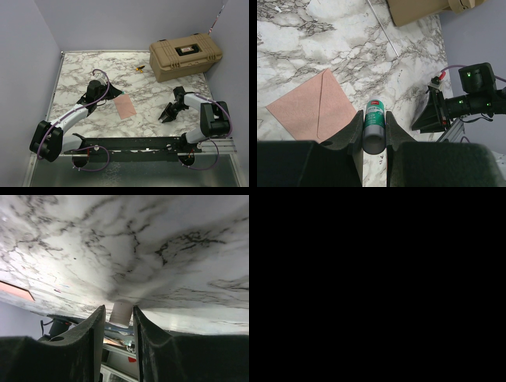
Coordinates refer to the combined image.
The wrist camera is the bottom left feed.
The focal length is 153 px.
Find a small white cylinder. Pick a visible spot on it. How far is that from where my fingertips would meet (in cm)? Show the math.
Where the fingertips would meet: pixel (119, 309), depth ~ 14.9 cm
Small white cylinder: pixel (120, 315), depth ~ 14.0 cm
Ahead = object depth - fingertip depth = 14.0 - 14.9 = -0.9 cm
Right of the fingertips ~ 0.1 cm
Down from the fingertips ~ 0.4 cm
Straight-line distance = sqrt(ahead**2 + right**2 + down**2) = sqrt((-0.9)**2 + 0.1**2 + 0.4**2) = 1.0 cm
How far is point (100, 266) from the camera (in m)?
0.088
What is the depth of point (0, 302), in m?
0.679
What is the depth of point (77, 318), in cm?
41.6
